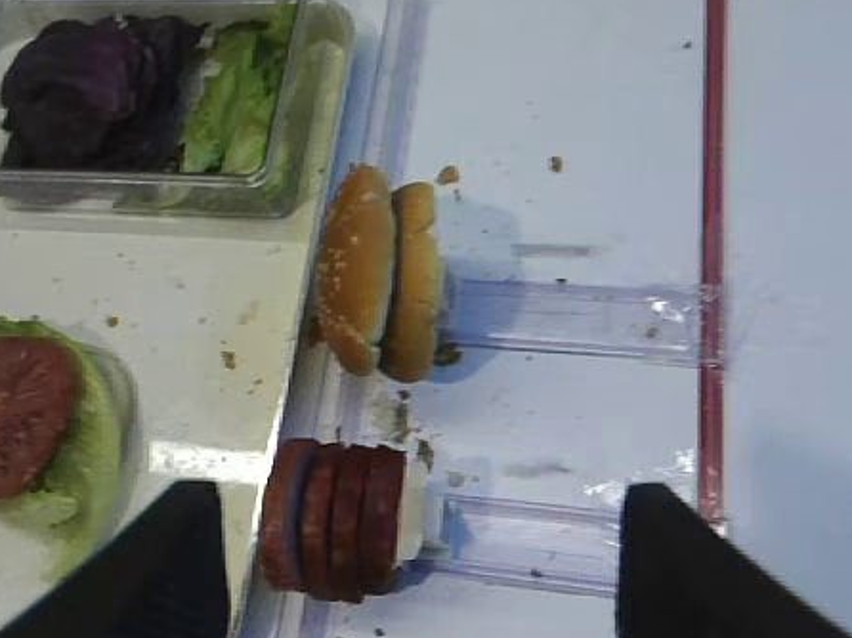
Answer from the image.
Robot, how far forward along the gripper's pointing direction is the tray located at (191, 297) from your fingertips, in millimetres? Still 359 mm.
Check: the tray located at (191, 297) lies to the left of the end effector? yes
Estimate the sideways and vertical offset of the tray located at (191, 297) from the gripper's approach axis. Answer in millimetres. Move the gripper 120 mm to the left and 107 mm down.
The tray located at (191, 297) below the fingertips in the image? No.
